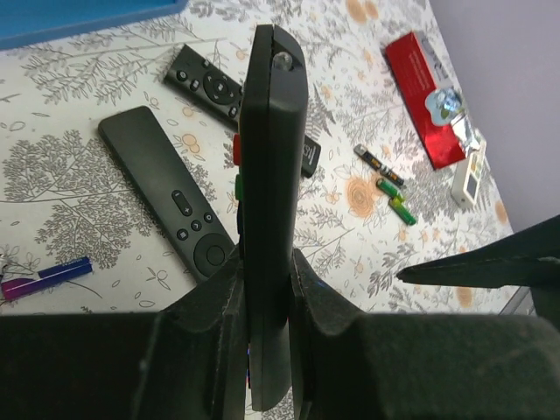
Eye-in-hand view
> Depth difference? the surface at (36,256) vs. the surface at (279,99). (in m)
0.127 meters
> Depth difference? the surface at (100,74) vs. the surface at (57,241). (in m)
0.036 meters
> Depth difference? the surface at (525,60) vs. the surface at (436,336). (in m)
0.529 meters
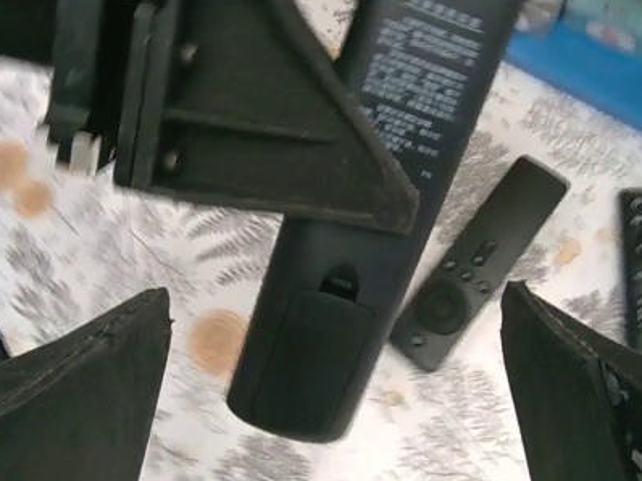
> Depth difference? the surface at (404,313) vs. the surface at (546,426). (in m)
0.263 meters
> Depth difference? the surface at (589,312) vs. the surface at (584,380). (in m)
0.281 meters
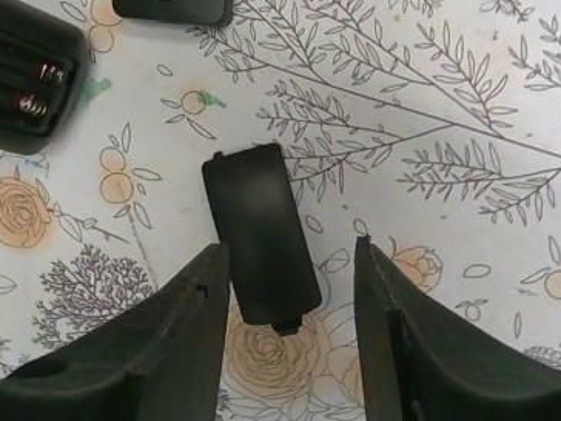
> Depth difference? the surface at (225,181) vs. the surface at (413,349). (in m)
0.113 meters
